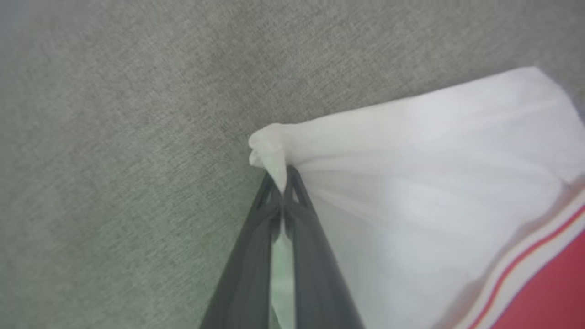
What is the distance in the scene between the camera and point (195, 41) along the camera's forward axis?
0.255 ft

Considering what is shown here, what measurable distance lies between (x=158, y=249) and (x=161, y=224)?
0.010m

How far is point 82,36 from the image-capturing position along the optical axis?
0.255 ft

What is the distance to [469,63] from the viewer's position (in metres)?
0.080

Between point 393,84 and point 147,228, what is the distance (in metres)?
0.107

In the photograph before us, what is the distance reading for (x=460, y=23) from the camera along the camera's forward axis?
0.077 meters

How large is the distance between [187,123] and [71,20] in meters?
0.059

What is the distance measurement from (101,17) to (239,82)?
0.187 ft

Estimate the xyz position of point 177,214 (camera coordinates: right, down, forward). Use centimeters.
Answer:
(-4.3, 2.2, 8.2)

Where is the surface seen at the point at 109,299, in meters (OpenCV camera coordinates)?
(-0.075, 0.059, 0.086)

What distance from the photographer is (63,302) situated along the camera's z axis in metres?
0.086

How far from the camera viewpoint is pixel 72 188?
0.082 metres

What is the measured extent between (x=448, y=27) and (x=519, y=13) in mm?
29

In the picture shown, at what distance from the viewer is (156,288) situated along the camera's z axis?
85 millimetres

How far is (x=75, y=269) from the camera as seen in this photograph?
8.5 cm

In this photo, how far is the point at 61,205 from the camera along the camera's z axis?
0.271 feet

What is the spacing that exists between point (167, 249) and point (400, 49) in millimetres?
114

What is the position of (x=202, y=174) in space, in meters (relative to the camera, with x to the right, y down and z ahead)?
(-0.033, 0.007, 0.081)
